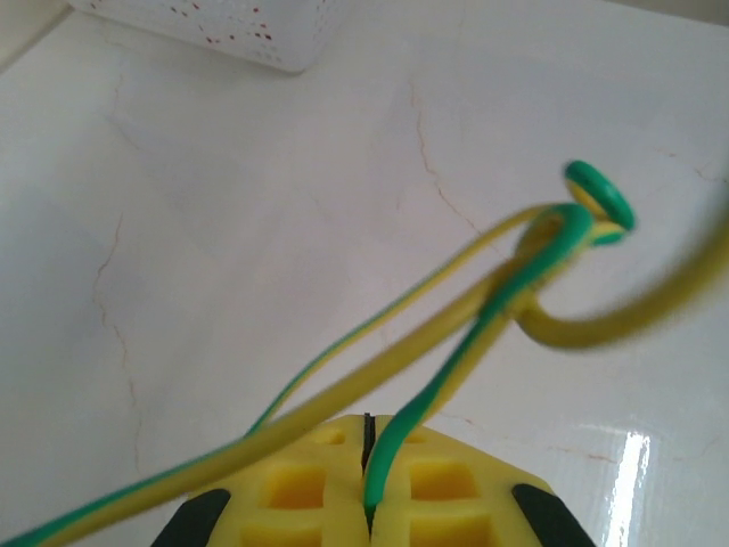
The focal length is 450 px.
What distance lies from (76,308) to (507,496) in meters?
0.332

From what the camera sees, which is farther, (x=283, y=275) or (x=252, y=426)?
(x=283, y=275)

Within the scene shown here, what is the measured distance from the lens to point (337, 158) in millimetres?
362

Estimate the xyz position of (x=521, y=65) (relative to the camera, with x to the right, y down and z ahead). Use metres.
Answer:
(0.142, -0.189, 0.405)

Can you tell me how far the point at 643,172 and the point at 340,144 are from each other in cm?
24.0

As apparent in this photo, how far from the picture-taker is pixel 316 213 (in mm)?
338

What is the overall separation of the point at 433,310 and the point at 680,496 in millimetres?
171

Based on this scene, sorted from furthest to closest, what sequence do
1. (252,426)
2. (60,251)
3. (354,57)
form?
(354,57) > (60,251) > (252,426)

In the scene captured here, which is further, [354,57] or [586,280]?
[354,57]

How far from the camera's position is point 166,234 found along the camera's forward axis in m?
0.335

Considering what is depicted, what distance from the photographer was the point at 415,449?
7.5 cm

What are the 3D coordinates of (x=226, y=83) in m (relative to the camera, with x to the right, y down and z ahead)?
(-0.127, -0.172, 0.406)

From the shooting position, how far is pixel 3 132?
1.273ft

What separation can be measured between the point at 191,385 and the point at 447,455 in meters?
0.247

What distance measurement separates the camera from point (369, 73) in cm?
40.5

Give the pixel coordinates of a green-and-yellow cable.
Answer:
[456,365]

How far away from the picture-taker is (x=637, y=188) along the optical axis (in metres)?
0.340

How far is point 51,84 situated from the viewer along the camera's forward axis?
41.4 cm
